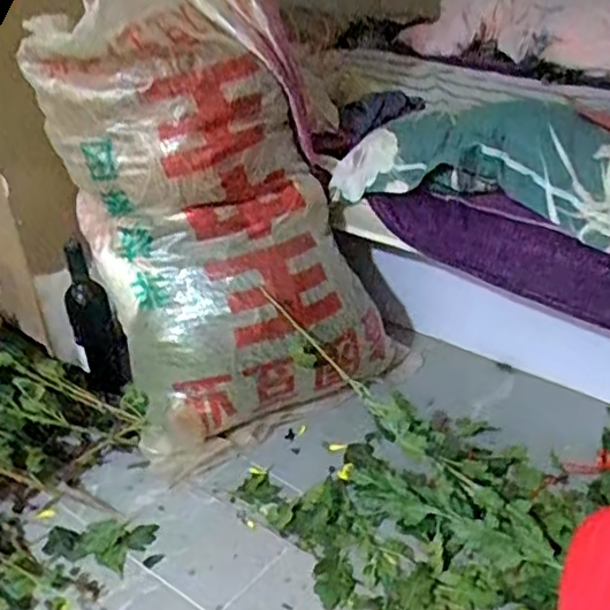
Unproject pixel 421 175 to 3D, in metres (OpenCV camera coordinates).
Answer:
(0.176, -0.195, 1.025)

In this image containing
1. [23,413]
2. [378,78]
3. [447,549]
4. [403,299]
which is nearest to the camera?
[447,549]

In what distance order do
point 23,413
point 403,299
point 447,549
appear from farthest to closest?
point 403,299 > point 23,413 > point 447,549

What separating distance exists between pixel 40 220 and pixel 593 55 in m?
1.135

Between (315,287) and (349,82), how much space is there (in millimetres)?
670

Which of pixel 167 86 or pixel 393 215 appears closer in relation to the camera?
pixel 167 86

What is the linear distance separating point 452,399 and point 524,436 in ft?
0.460

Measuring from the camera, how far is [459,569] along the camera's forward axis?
0.872 metres

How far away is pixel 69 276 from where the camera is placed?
1141mm

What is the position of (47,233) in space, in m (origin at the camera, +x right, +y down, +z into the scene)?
(-0.416, -0.116, 1.122)

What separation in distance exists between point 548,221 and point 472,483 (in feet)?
1.243

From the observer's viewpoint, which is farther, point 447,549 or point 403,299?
point 403,299

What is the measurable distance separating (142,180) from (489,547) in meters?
0.688

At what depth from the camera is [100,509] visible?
992 millimetres

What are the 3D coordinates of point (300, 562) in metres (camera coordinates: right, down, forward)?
(-0.005, 0.345, 0.914)

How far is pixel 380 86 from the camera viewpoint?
1488mm

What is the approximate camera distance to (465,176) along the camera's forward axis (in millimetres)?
1014

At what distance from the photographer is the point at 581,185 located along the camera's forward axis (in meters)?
0.881

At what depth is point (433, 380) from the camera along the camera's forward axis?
1249 mm

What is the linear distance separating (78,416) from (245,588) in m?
0.401

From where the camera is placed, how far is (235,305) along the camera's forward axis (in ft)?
3.306

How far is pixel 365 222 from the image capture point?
1.139m

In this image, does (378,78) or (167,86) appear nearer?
(167,86)
